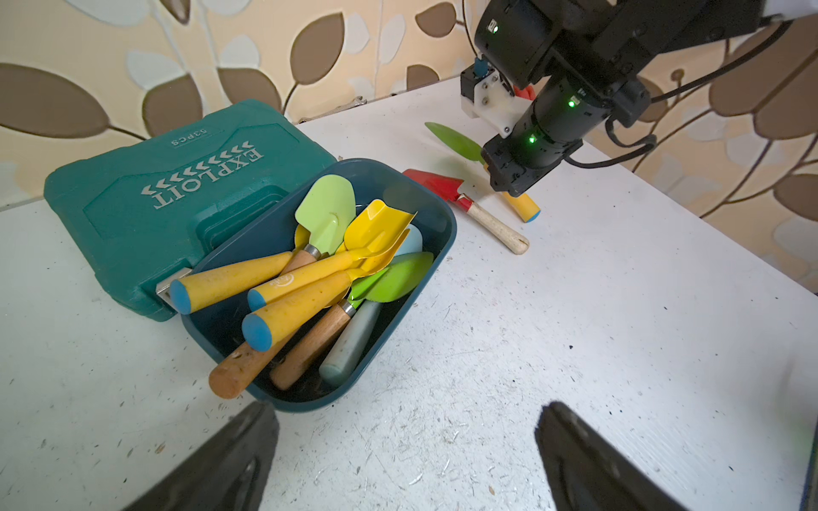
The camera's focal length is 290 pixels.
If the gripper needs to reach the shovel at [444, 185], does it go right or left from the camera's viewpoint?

Right.

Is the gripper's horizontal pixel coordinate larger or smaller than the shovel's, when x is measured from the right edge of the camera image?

Larger.

